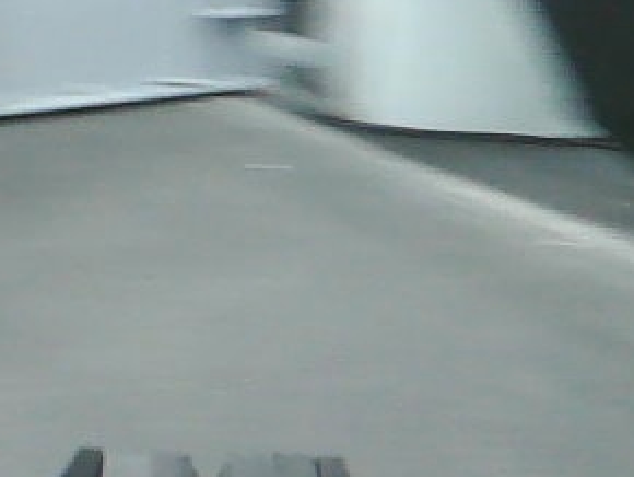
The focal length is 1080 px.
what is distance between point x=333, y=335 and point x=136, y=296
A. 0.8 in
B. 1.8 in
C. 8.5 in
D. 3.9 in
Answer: D.
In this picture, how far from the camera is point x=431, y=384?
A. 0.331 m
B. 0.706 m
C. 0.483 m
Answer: C.
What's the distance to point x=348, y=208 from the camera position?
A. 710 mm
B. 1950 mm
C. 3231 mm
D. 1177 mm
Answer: A.
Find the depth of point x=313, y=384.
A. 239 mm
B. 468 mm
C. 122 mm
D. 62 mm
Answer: B.
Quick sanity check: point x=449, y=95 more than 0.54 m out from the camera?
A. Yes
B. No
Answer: A.
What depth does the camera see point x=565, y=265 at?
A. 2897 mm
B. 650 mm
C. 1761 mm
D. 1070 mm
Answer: B.
